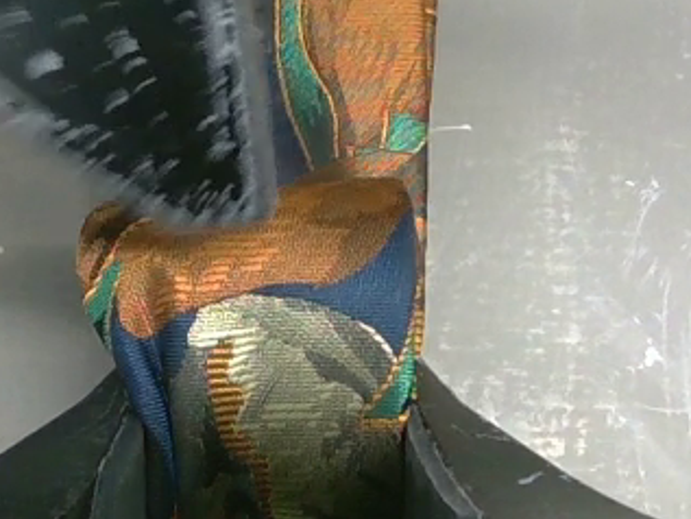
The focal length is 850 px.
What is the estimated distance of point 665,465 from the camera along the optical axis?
0.156 m

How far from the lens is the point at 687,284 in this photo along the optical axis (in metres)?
0.158

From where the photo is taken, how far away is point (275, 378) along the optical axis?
104 mm

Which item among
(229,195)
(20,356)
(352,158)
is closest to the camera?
(229,195)

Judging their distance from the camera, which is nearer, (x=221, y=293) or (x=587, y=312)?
(x=221, y=293)

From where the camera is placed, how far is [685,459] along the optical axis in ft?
0.512

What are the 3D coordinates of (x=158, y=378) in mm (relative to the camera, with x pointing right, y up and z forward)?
(-24, -15, 109)

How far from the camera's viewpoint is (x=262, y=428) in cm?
10.5

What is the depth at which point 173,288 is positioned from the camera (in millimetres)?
106

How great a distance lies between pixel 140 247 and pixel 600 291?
8.8 cm

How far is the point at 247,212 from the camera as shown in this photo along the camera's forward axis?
0.308 feet

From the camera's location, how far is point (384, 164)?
11.5 cm

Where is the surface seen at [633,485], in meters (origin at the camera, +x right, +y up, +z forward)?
(0.050, -0.040, 0.155)

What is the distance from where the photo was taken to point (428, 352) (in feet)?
0.511

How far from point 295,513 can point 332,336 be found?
0.075 ft

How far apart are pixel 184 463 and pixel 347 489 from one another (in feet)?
0.069

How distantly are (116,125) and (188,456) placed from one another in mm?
45

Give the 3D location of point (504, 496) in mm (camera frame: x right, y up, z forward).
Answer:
(15, -22, 81)

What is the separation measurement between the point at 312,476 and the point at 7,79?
5.9 cm

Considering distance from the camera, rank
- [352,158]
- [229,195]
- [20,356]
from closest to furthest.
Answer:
1. [229,195]
2. [352,158]
3. [20,356]

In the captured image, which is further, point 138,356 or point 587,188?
point 587,188

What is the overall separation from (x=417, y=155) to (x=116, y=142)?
0.155ft
